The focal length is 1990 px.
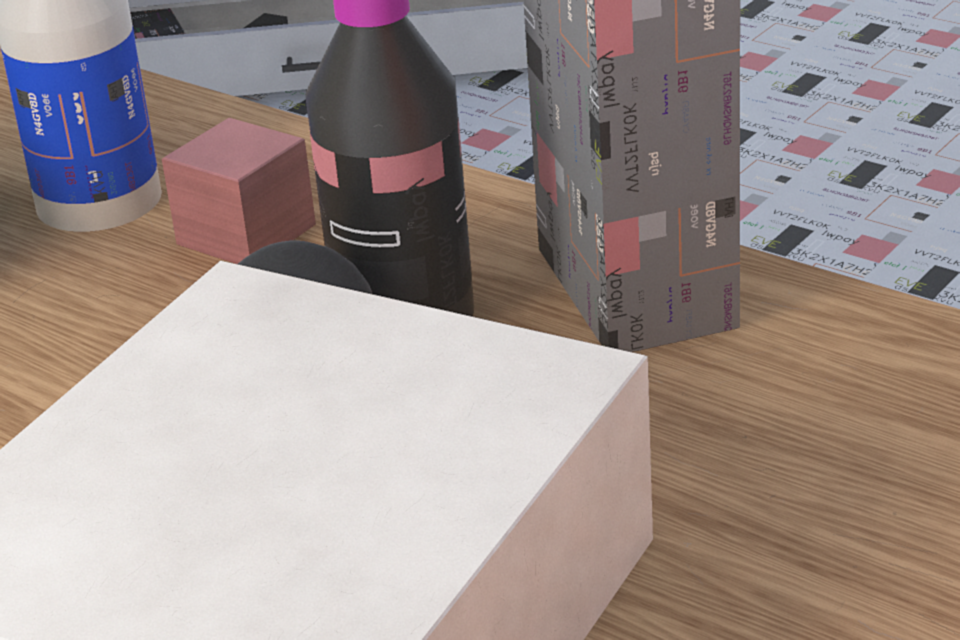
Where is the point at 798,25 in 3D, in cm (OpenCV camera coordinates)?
(46.1, -42.6, 288.2)

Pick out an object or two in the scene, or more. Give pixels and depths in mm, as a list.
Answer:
- bottle [391,158]: 794 mm

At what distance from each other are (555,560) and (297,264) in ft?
0.639

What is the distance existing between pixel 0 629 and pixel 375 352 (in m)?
0.172

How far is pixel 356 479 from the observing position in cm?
63.2

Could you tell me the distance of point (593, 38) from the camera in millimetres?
753

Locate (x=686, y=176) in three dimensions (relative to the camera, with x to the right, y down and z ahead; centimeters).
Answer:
(8.2, -5.7, 79.3)

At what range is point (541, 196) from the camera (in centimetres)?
88.0

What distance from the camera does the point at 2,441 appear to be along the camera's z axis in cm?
80.7

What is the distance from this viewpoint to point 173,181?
91.1 cm

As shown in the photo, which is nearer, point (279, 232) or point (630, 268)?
point (630, 268)

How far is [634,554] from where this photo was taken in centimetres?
71.0

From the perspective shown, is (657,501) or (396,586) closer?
(396,586)

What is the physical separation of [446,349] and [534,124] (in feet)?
0.658

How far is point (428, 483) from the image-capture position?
62.8 centimetres

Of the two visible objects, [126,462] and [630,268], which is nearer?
[126,462]

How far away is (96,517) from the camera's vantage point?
0.625m

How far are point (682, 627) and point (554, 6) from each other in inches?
10.22
